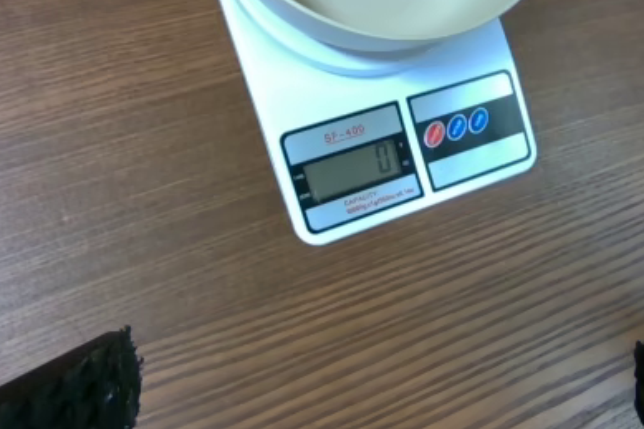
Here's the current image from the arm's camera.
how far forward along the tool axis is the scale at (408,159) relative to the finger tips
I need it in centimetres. 20.2 centimetres more.
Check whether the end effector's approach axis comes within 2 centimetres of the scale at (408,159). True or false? false
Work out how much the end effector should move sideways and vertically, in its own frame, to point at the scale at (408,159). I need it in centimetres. Move 0.4 centimetres right and 5.2 centimetres down.
